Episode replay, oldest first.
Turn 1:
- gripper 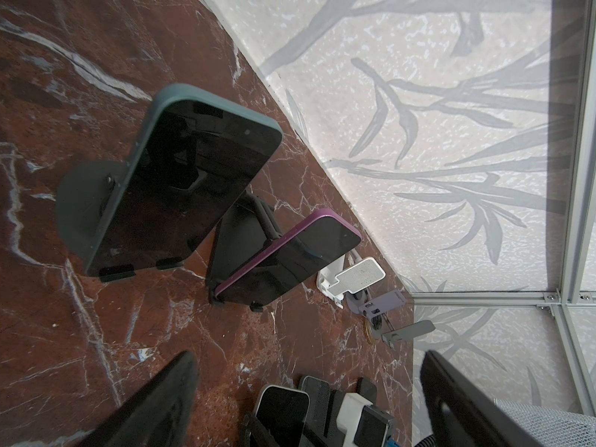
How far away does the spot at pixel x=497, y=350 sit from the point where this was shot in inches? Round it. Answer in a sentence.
The spot at pixel x=497, y=350 has a depth from the camera of 27in.
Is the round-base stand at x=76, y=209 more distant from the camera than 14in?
No.
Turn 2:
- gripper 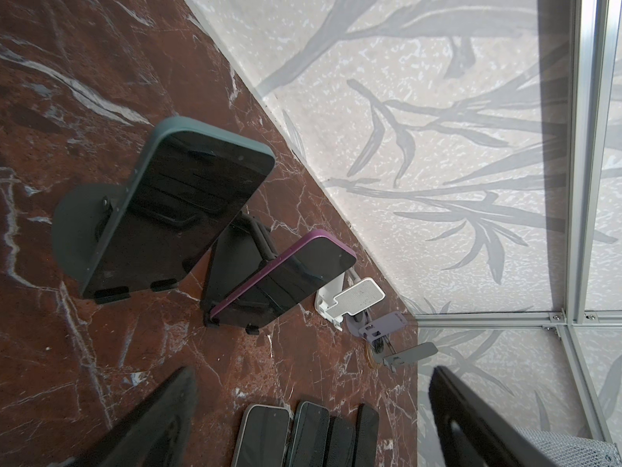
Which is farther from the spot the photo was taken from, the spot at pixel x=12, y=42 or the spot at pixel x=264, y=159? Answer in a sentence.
Of the spot at pixel x=12, y=42 and the spot at pixel x=264, y=159, the more distant from the viewpoint is the spot at pixel x=12, y=42.
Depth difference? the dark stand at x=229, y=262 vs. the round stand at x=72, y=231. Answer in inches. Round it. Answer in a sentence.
Behind the round stand at x=72, y=231, at a greater camera distance, sits the dark stand at x=229, y=262, by 4in.
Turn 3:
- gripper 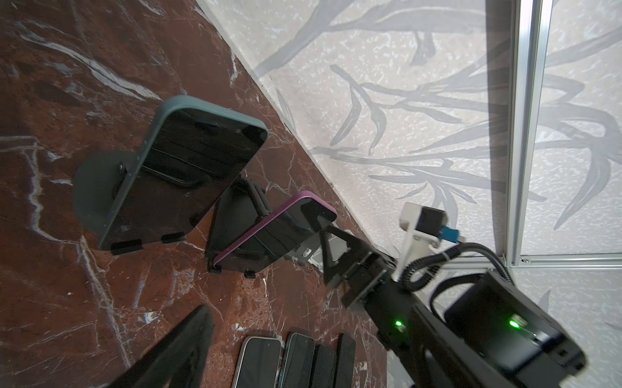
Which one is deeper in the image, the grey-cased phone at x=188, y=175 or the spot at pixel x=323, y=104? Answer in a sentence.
Of the spot at pixel x=323, y=104 and the grey-cased phone at x=188, y=175, the more remote from the camera is the spot at pixel x=323, y=104.
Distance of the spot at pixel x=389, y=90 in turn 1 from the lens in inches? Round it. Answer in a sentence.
Along the camera's viewing axis, the spot at pixel x=389, y=90 in turn 1 is 15in out.
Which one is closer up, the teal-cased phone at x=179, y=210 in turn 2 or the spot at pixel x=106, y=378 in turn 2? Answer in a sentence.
The teal-cased phone at x=179, y=210 in turn 2 and the spot at pixel x=106, y=378 in turn 2 differ in depth, and the closer of them is the teal-cased phone at x=179, y=210 in turn 2.
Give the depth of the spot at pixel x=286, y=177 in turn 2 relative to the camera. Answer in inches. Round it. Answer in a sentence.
The spot at pixel x=286, y=177 in turn 2 is at a depth of 17in.
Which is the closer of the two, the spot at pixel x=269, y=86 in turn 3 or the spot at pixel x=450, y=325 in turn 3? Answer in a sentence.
Of the spot at pixel x=450, y=325 in turn 3 and the spot at pixel x=269, y=86 in turn 3, the one nearer the lens is the spot at pixel x=450, y=325 in turn 3.
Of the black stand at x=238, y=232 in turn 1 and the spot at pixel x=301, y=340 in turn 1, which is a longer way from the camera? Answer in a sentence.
Of the two, the black stand at x=238, y=232 in turn 1 and the spot at pixel x=301, y=340 in turn 1, the farther is the spot at pixel x=301, y=340 in turn 1.
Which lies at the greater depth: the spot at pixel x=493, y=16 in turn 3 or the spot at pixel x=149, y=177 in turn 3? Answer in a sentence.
Of the spot at pixel x=493, y=16 in turn 3 and the spot at pixel x=149, y=177 in turn 3, the more distant from the viewpoint is the spot at pixel x=493, y=16 in turn 3.
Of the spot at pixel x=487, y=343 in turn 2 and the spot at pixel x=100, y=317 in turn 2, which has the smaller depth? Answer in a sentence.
From the camera's viewpoint, the closer of the spot at pixel x=487, y=343 in turn 2 and the spot at pixel x=100, y=317 in turn 2 is the spot at pixel x=100, y=317 in turn 2.
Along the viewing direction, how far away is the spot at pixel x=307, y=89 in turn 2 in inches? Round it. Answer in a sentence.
The spot at pixel x=307, y=89 in turn 2 appears at a camera distance of 16in.
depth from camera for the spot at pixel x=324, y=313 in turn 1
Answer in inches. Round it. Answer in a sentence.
The spot at pixel x=324, y=313 in turn 1 lies at roughly 17in from the camera.
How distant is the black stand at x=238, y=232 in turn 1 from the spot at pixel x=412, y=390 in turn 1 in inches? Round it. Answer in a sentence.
Between the spot at pixel x=412, y=390 in turn 1 and the black stand at x=238, y=232 in turn 1, the distance is 28in.
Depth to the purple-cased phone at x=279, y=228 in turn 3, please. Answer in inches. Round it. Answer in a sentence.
Measured from the camera, the purple-cased phone at x=279, y=228 in turn 3 is 9in away.
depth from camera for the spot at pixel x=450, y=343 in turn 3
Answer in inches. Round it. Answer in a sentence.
Seen from the camera, the spot at pixel x=450, y=343 in turn 3 lies at a depth of 3in.
